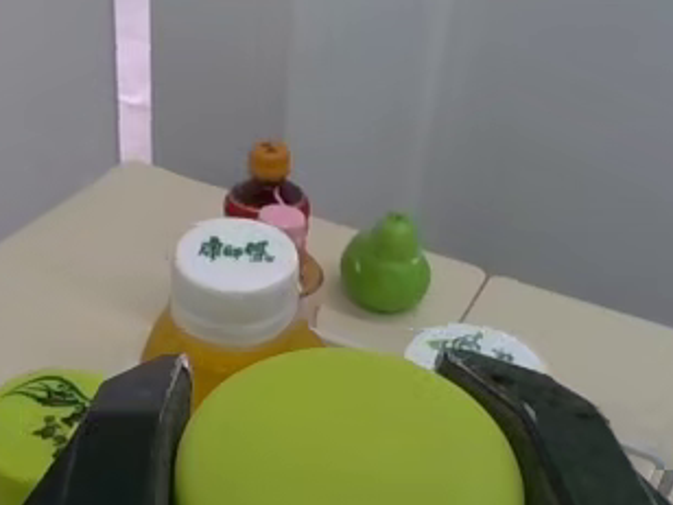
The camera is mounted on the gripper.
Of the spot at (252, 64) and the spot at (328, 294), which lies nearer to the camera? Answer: the spot at (328, 294)
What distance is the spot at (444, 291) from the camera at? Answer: 0.718 m
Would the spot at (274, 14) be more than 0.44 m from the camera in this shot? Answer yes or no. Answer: yes
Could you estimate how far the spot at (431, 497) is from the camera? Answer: 0.072 m
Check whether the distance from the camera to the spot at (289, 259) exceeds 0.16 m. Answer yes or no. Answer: yes
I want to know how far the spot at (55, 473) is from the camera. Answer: 0.068 m
